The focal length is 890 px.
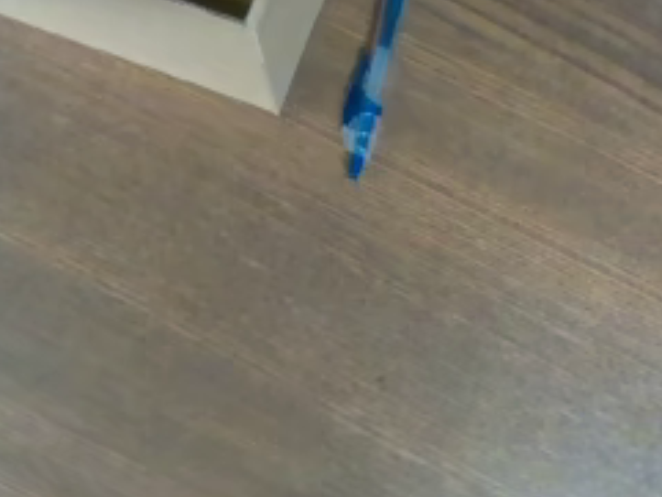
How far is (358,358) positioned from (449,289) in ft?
0.158

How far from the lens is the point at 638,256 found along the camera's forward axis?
379mm

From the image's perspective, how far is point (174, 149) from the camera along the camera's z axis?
38.9 centimetres

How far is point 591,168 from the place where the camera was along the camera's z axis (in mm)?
384

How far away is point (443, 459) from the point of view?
371 mm

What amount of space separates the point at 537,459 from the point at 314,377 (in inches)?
3.90

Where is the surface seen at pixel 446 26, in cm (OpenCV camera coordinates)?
(5.0, -9.6, 39.3)

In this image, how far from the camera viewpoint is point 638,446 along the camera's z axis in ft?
1.213

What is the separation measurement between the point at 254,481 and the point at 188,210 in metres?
0.119

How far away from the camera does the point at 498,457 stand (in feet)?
1.216

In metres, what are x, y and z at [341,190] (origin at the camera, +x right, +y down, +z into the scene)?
(0.005, -0.024, 0.385)

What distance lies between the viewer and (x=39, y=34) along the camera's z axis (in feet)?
1.301

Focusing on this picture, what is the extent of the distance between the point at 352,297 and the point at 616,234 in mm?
115

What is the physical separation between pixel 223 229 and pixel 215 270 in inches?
0.71

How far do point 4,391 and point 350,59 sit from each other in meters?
0.207

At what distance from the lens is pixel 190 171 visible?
0.388 m

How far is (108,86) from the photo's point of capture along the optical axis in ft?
1.290

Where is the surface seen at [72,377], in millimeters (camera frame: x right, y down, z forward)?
(-111, 56, 378)
